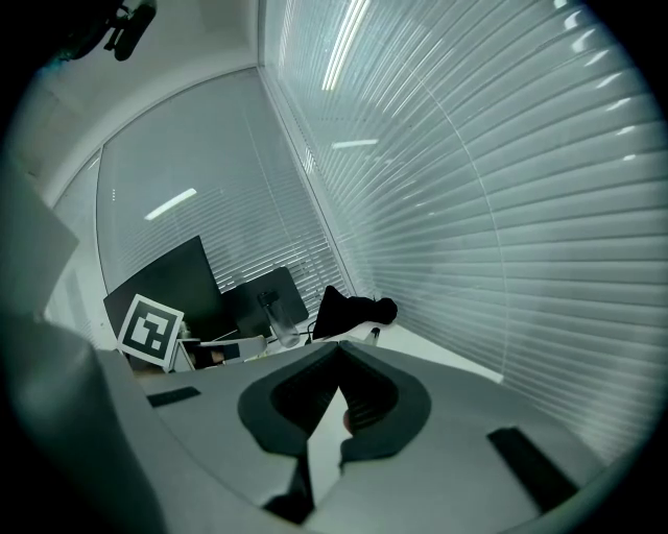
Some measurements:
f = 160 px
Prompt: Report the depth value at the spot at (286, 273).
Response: 594 mm.

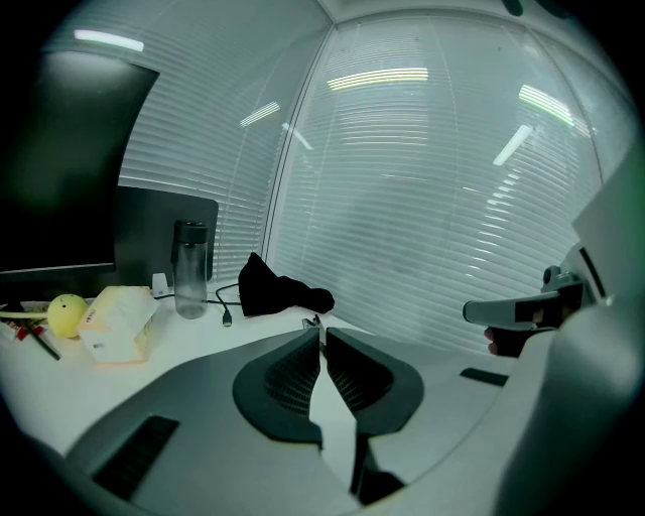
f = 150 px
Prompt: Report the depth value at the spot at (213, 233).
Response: 359 mm.

